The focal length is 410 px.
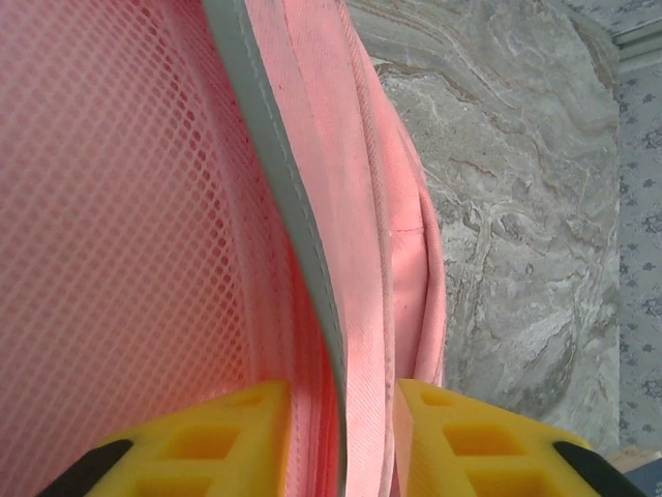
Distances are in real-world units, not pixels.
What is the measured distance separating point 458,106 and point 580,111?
0.225 meters

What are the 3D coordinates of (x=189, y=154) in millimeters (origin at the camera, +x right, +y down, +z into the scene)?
(-32, -20, 88)

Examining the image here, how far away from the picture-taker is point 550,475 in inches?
2.19

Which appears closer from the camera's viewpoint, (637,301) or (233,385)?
(233,385)

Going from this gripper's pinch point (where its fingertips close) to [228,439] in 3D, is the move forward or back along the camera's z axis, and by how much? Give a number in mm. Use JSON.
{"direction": "back", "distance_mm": 24}

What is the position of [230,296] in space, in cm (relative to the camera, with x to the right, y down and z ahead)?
(-2.5, 1.1, 9.5)

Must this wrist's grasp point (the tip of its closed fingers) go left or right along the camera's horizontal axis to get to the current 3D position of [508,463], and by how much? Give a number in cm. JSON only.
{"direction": "right", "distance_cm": 2.4}

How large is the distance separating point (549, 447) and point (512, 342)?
344 millimetres

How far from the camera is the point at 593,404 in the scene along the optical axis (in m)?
0.488

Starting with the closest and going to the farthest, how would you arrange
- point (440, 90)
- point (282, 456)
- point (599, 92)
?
point (282, 456)
point (440, 90)
point (599, 92)

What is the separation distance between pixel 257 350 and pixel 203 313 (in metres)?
0.015

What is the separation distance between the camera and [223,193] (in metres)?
0.091

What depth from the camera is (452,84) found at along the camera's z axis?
0.314 metres

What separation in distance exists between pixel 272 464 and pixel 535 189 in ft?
1.296

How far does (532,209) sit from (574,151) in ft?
0.374

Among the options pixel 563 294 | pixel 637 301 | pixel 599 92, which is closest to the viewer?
pixel 563 294

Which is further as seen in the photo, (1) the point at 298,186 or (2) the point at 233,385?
(2) the point at 233,385

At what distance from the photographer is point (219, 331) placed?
9.4 centimetres

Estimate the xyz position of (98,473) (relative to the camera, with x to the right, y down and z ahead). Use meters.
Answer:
(-0.033, 0.031, 0.056)

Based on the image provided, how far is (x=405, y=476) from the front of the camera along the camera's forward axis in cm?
7.8

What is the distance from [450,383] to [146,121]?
0.987 feet

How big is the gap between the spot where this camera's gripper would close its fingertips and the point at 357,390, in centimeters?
0.7

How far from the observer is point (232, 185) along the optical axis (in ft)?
0.297

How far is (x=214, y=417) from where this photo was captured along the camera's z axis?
7.2 cm

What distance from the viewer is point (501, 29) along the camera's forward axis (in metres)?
0.354

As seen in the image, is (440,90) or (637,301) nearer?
(440,90)

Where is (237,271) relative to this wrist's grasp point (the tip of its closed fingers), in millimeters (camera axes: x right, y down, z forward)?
(-24, -30, 2)
